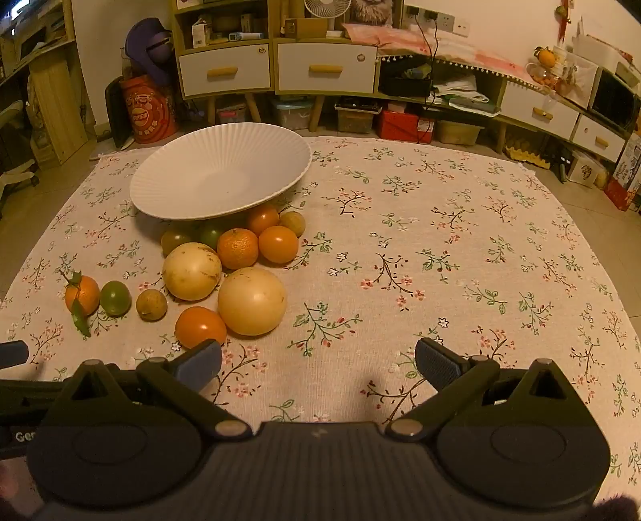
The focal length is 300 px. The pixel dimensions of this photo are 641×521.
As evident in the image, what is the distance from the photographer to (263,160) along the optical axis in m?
0.35

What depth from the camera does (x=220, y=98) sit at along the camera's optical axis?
105.2 cm

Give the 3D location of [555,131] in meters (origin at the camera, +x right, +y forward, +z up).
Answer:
(1.124, 0.947, 0.665)

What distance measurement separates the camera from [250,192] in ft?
1.04

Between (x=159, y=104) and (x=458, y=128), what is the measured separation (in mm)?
1341

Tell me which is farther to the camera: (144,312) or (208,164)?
(208,164)

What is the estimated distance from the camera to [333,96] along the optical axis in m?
1.07

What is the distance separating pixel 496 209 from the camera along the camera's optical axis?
1.080ft

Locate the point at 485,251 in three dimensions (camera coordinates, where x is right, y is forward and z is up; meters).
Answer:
(0.174, 0.274, 0.021)

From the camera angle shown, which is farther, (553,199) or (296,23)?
(296,23)

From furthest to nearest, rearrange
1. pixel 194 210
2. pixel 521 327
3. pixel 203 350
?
pixel 194 210, pixel 521 327, pixel 203 350

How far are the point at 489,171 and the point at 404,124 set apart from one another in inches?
32.49

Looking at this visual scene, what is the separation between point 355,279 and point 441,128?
1.17 m

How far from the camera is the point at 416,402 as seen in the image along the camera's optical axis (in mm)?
180

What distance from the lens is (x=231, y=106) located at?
3.557 ft

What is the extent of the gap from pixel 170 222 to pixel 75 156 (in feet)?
5.43

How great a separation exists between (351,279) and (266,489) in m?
0.21

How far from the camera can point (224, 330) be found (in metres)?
0.21

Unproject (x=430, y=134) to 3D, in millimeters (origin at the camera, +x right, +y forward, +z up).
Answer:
(480, 1109, 584)

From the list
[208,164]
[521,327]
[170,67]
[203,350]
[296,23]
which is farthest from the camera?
[170,67]

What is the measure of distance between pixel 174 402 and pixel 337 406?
0.453 ft

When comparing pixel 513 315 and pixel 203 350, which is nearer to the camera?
pixel 203 350

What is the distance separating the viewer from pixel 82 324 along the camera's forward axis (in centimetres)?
19.4
